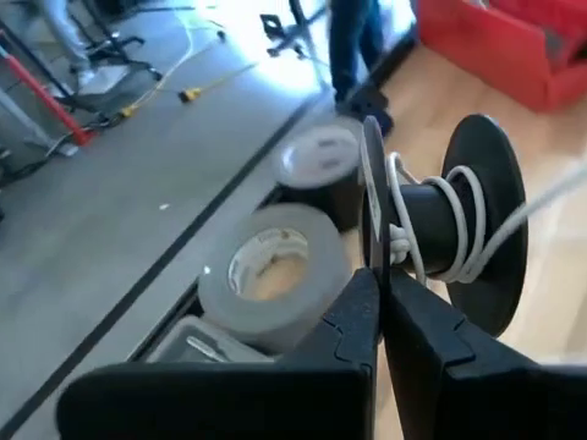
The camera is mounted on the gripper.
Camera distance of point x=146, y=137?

2.78 metres

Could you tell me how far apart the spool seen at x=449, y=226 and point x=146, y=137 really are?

2.90 metres

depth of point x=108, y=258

1.98 metres

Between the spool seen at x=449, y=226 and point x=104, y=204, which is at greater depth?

Point x=104, y=204

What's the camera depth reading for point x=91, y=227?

2.22 metres

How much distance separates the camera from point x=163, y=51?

3.73 metres

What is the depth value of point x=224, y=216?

1.92 metres

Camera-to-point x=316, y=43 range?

2.95 metres

